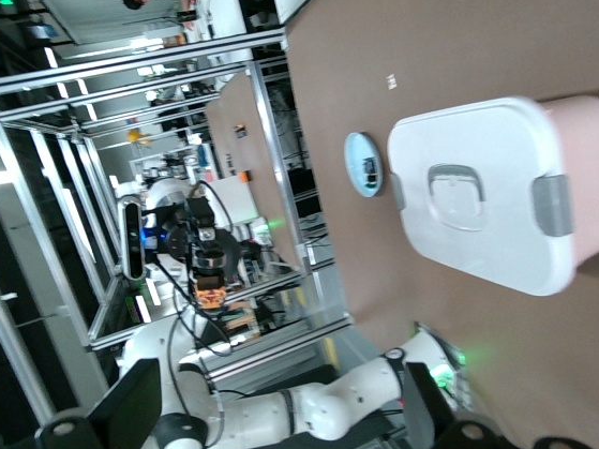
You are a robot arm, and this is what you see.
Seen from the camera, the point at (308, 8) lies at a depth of 121.9cm.
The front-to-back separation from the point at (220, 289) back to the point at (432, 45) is 24.2cm.
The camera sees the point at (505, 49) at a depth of 60.1cm.
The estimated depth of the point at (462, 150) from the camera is 52.5cm.
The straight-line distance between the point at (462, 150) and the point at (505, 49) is 20.6cm.
